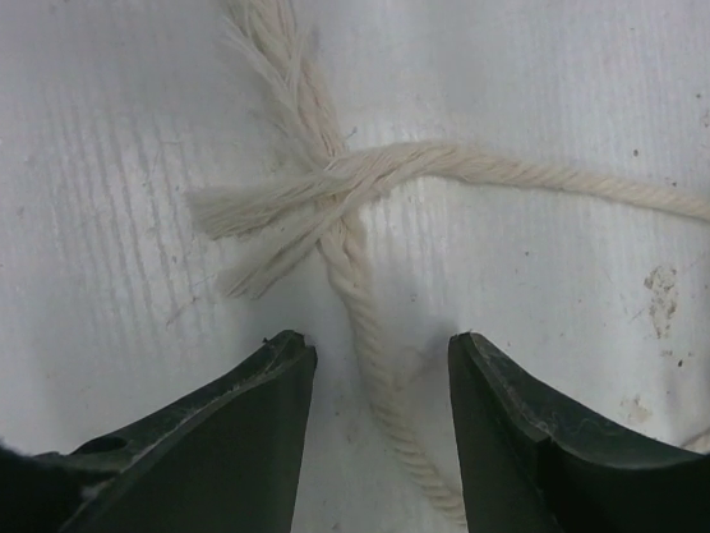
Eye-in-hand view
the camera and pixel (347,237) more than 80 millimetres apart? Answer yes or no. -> Yes.
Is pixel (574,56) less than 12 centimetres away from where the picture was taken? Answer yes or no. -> No.
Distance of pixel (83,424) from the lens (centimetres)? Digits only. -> 15.0
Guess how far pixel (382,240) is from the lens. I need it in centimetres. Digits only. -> 15.3
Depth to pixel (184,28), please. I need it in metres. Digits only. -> 0.146
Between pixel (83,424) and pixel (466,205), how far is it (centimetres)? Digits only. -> 11.9
